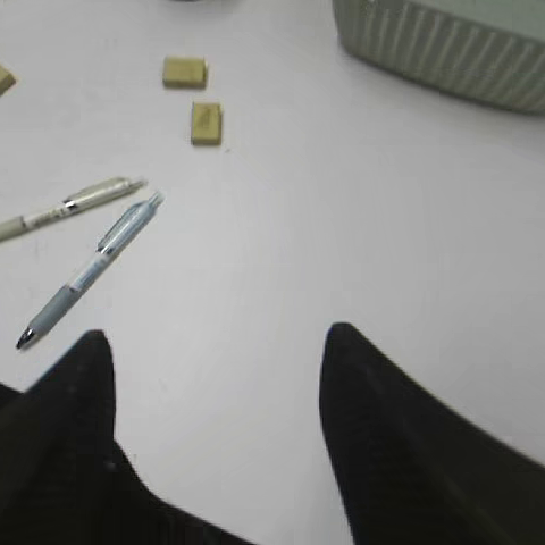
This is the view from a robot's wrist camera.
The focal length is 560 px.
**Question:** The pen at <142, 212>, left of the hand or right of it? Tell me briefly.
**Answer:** I'd say left.

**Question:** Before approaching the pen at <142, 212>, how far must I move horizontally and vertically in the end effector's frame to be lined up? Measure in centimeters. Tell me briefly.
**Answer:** Move the gripper 4.9 cm left and 6.7 cm down.

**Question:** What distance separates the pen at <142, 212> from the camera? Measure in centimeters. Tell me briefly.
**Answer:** Approximately 39.9 cm.

